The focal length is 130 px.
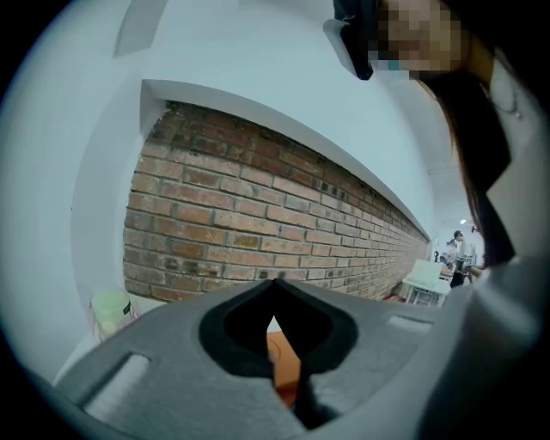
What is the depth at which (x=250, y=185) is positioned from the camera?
0.442 metres

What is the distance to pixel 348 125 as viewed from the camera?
441mm

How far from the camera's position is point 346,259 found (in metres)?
0.667

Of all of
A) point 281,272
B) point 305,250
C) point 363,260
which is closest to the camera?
point 281,272

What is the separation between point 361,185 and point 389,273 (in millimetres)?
1054

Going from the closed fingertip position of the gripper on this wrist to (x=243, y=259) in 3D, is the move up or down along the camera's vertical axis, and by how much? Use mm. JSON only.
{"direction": "down", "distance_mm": 93}

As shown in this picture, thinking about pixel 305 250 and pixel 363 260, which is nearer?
pixel 305 250

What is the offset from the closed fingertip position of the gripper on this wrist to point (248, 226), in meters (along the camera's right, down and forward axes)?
(-0.099, -0.023, 0.334)

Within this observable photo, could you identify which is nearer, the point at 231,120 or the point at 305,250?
the point at 231,120

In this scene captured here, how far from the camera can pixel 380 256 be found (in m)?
0.863

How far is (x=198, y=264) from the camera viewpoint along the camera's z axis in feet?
1.242

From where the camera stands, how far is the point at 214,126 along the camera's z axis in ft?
1.242

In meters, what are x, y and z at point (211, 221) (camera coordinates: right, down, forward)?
(-0.204, 0.011, 0.394)

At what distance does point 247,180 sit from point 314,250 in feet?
1.348

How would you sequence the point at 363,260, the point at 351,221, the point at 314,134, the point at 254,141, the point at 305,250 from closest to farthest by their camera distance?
the point at 314,134
the point at 254,141
the point at 305,250
the point at 351,221
the point at 363,260

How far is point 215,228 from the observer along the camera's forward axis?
0.401 meters

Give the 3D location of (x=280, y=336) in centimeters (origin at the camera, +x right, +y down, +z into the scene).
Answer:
(1.4, 30.0, 25.9)

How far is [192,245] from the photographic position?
0.371 metres

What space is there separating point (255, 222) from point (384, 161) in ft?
2.596

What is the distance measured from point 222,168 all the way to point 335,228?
57.1cm

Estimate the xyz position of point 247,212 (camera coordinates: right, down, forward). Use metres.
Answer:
(-0.093, -0.018, 0.442)

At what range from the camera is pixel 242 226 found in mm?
436

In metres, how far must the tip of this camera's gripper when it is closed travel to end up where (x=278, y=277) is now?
0.428

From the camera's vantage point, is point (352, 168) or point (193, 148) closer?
point (193, 148)

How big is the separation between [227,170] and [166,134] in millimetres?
257

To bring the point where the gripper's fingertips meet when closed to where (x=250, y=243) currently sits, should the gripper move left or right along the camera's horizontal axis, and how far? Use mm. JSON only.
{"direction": "left", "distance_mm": 94}

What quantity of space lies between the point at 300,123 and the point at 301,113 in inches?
1.48
